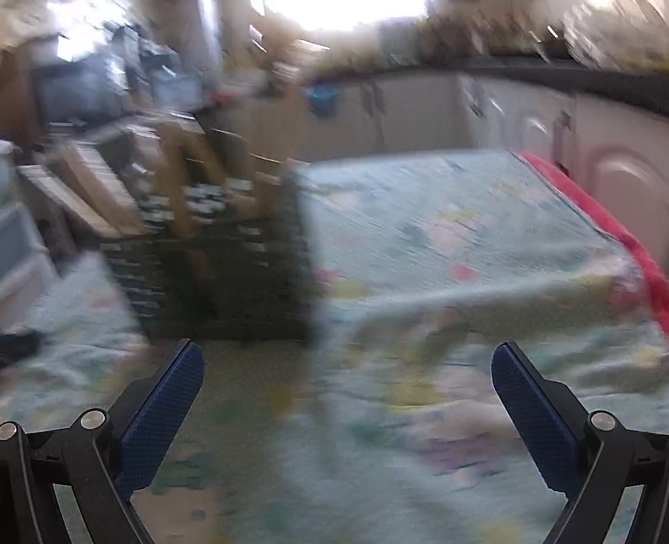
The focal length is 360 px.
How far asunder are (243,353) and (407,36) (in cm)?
222.5

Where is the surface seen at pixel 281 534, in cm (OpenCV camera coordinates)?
(-2.7, 12.9, 14.0)

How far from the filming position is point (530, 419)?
0.255ft

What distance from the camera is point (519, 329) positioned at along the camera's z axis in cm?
22.8

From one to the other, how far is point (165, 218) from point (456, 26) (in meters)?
2.170

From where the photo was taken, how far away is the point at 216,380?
0.806ft

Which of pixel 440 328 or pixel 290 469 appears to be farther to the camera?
pixel 440 328

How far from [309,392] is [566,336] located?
18.2 centimetres

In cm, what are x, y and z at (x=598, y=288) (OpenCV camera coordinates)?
(20.5, 1.7, 22.4)

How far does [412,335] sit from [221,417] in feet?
0.467

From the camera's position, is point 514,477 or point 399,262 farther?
point 399,262

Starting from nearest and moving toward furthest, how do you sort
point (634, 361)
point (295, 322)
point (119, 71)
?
point (634, 361), point (295, 322), point (119, 71)

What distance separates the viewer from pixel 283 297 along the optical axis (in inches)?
9.92

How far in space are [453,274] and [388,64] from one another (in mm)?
1977

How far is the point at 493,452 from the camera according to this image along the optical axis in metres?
0.157

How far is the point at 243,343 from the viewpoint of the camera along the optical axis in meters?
0.278

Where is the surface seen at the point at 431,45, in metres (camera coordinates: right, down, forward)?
(0.570, -1.340, 1.764)

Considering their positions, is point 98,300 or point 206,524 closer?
point 206,524

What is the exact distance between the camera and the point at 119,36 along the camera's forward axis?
3.407 ft

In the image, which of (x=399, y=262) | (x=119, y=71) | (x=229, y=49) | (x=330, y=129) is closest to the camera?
(x=399, y=262)

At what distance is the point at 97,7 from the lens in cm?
111.0

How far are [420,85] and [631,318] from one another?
1637 mm

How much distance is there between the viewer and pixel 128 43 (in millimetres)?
1068
